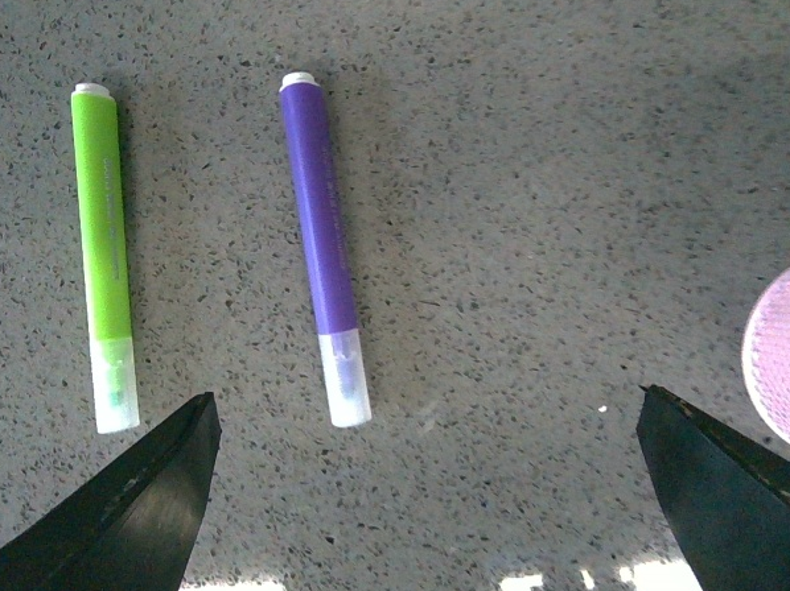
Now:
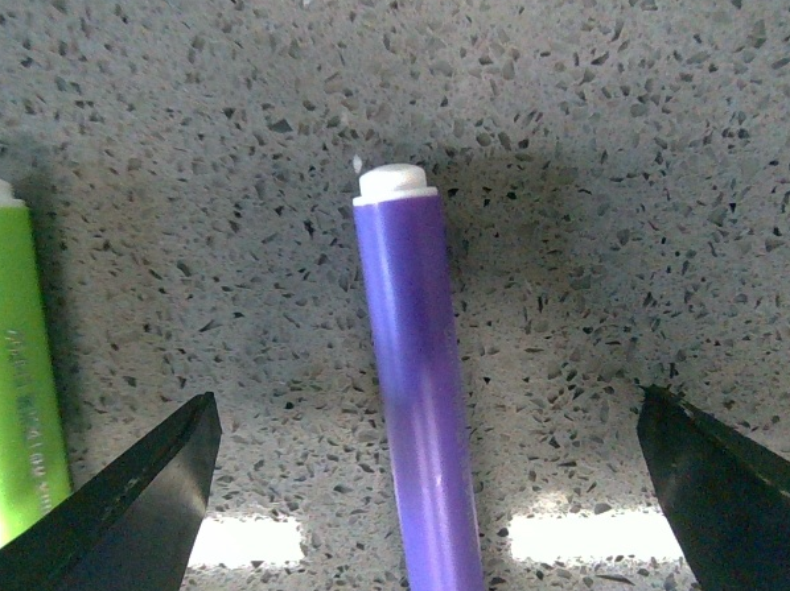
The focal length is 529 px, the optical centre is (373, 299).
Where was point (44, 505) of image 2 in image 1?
[115, 257]
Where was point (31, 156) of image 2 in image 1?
[118, 81]
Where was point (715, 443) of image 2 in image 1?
on the gripper
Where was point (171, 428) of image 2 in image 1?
on the gripper
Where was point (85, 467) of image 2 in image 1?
[135, 248]
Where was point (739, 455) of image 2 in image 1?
on the gripper
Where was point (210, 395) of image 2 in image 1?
on the gripper
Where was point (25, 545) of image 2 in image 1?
on the gripper
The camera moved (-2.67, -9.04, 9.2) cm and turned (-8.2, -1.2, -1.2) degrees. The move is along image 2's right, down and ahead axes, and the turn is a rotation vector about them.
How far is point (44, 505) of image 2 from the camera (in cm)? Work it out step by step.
Same point in image 1: (115, 257)
Lens distortion: small
Corrected for the turn = (115, 257) rotated by (8.2, 1.2, 1.2) degrees = (125, 175)
Parallax in y = 175 - 505 = -330 px
Pixels from centre = 175 - 299 = -124 px
Depth = (focal length × move down - pixels from centre × move ahead) / parallax = (529 × (-9.04) - (-124) × 9.2) / (-330) = (-4782.16 - (-1140.8)) / (-330) = -3641.36 / (-330) = 11.0 cm
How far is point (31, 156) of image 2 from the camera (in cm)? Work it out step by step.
Same point in image 1: (118, 81)
Lens distortion: small
Corrected for the turn = (118, 81) rotated by (8.2, 1.2, 1.2) degrees = (119, -17)
Parallax in y = -17 - 156 = -173 px
Pixels from centre = -17 - 299 = -316 px
Depth = (focal length × move down - pixels from centre × move ahead) / parallax = (529 × (-9.04) - (-316) × 9.2) / (-173) = (-4782.16 - (-2907.2)) / (-173) = -1874.96 / (-173) = 10.8 cm
